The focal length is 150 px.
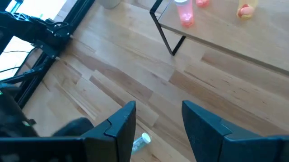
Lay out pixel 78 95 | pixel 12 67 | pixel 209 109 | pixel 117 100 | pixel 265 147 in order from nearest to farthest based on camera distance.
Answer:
pixel 265 147, pixel 209 109, pixel 117 100, pixel 78 95, pixel 12 67

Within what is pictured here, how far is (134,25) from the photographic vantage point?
1.658 feet

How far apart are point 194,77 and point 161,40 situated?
155 mm

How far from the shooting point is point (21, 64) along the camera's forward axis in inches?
27.64

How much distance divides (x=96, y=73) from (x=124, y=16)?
233mm

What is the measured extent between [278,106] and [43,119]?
71.4cm

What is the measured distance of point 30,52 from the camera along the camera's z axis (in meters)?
0.70

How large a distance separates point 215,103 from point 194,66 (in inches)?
4.33

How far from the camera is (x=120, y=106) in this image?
0.44 m

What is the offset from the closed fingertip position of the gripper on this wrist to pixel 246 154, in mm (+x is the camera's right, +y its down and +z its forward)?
(22, 6, -61)

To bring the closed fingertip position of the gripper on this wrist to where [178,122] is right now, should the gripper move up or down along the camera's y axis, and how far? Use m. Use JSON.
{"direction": "down", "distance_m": 0.086}

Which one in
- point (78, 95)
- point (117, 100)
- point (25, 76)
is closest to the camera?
point (117, 100)

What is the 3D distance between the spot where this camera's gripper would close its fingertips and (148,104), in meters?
0.30

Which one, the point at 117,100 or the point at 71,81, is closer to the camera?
the point at 117,100

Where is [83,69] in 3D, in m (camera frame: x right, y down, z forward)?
(-0.238, -0.045, 0.540)

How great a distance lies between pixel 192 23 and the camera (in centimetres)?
25.7

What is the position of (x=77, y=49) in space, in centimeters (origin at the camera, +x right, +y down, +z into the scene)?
(-28.1, -12.8, 58.3)

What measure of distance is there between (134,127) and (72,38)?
25.25 inches

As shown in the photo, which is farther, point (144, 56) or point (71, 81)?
point (71, 81)

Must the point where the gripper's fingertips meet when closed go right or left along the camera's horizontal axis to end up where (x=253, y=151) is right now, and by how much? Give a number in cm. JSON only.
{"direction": "right", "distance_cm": 2.3}

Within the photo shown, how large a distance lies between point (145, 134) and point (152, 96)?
0.343ft

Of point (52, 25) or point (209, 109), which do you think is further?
point (52, 25)

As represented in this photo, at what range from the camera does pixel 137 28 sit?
499mm

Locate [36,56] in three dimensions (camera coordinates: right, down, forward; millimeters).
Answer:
(-516, -117, 673)

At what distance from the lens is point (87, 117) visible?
473mm

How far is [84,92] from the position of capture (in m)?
0.51

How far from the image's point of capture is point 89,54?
54.8 centimetres
